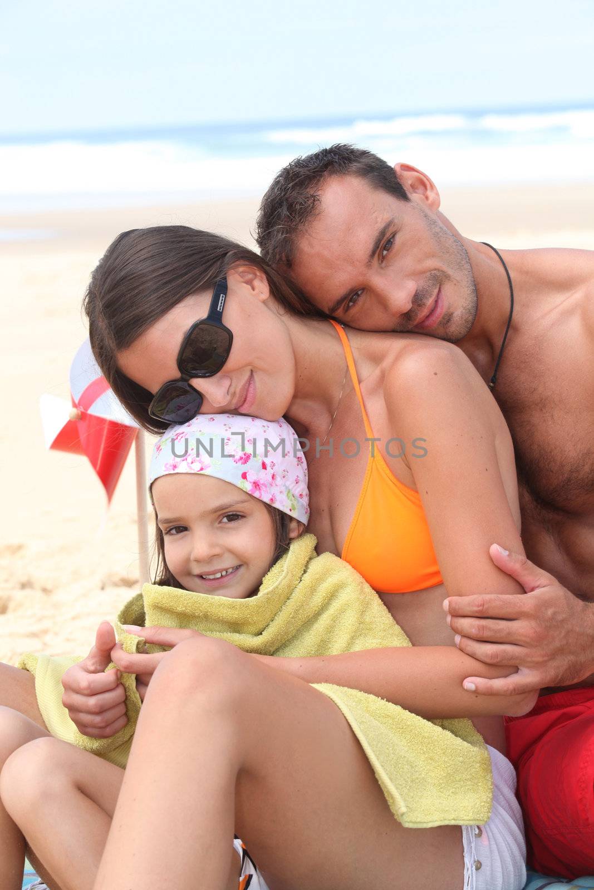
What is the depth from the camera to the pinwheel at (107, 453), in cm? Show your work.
Opposite edges: (42, 397), (149, 579)
Actual size across the line of sight ≈ 25.5 cm
Apparent size = sqrt((149 - 42)^2 + (579 - 397)^2) = 211 px
Focal length ≈ 2810 px
Depth = focal length * actual size / apparent size = 2810 * 25.5 / 211 = 339.6 cm
